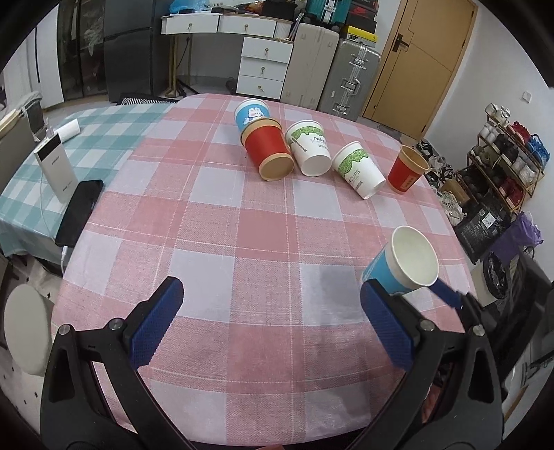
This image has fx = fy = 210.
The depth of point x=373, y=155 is 47 centimetres.
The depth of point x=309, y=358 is 18 centimetres.
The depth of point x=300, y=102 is 150 centimetres.
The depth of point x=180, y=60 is 146 centimetres.
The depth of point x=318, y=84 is 136 centimetres.
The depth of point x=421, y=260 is 20 centimetres.
